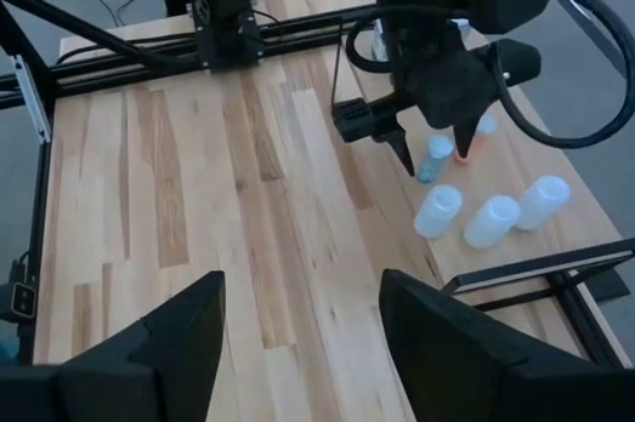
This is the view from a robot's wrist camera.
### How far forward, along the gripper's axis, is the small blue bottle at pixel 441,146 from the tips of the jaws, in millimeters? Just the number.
316

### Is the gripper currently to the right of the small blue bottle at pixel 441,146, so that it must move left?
No.

